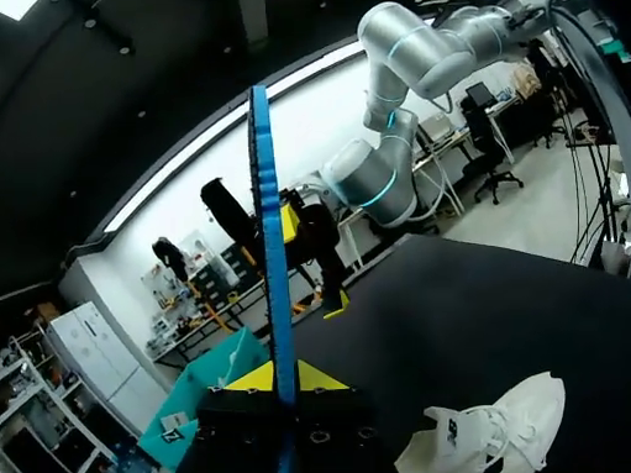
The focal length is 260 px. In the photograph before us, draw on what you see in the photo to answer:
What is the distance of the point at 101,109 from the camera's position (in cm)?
180.9

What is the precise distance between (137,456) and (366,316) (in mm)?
2565

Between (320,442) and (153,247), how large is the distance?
2.91 metres

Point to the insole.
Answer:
(266, 243)

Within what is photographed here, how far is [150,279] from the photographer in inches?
121.79

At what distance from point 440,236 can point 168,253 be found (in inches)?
115.73

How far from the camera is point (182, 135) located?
2698mm

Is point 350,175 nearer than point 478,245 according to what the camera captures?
Yes

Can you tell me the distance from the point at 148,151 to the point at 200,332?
2.58 metres

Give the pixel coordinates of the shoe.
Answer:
(490, 441)

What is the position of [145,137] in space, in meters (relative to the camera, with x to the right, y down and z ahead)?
(-2.089, -1.314, 2.607)

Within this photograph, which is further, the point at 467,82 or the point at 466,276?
the point at 467,82

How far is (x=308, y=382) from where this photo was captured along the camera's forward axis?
88mm

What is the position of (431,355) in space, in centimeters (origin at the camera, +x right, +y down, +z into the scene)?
(21.7, 20.8, 40.6)

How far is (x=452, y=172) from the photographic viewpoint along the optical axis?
135.59 inches

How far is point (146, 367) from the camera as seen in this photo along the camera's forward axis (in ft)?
8.33

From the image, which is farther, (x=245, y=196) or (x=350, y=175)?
(x=245, y=196)

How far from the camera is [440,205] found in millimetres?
3449

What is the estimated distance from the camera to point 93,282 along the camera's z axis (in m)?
2.45
